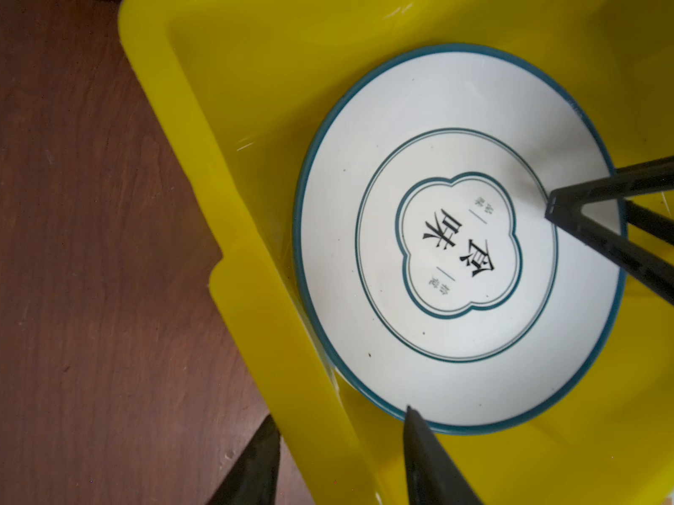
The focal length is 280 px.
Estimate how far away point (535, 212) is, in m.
0.17
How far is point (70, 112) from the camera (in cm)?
15.9
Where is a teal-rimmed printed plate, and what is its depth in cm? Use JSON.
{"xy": [462, 306], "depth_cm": 16.9}
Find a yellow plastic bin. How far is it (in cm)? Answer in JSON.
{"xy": [246, 69], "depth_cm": 11.9}
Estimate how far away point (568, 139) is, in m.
0.17
